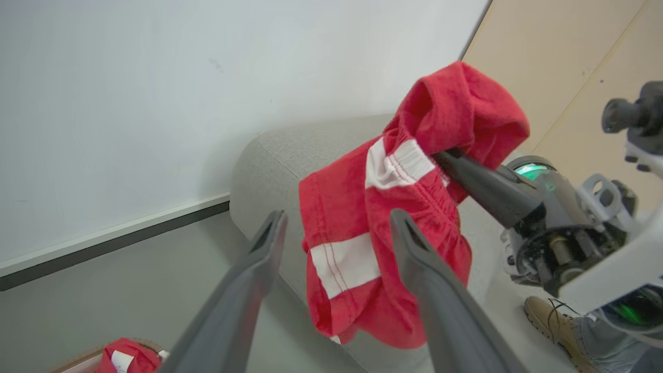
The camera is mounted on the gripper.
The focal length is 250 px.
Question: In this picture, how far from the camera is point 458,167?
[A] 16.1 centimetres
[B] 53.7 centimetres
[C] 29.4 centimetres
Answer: [A]

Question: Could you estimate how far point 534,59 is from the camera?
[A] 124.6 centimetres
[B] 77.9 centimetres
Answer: [A]

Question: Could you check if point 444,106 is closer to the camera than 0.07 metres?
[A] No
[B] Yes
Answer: [A]

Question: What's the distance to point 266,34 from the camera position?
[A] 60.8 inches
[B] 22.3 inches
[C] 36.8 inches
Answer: [B]

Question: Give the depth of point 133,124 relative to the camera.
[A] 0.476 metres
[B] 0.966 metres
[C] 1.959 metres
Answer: [A]

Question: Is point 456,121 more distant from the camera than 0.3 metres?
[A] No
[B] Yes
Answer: [A]

